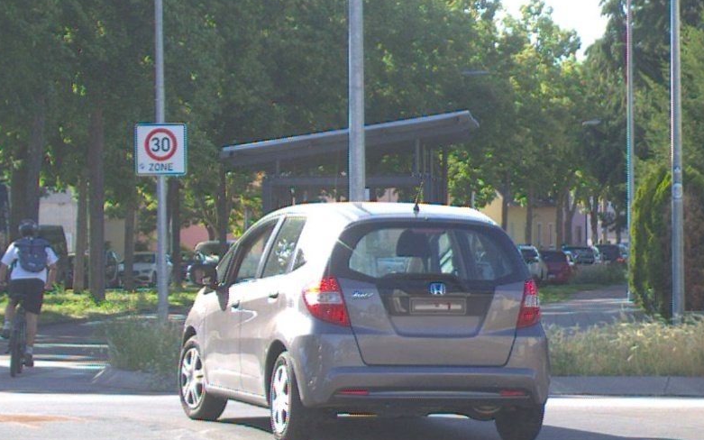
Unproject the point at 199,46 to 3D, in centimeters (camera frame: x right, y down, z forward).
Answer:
(-309, -351, 6310)

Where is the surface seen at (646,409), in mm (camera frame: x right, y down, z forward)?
(2203, 1409, 23026)

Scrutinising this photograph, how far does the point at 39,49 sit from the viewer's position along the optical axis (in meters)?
57.0

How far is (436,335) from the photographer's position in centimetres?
1841

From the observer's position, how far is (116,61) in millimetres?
67183

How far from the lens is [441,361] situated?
18.5 metres

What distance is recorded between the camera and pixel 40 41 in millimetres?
55749

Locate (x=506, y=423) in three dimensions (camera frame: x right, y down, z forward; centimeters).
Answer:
(94, 124, 1884)

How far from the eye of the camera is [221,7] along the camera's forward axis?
66626 millimetres

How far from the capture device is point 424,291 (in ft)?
60.8

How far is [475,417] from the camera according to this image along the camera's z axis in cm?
1911

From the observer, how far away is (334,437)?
18661 mm
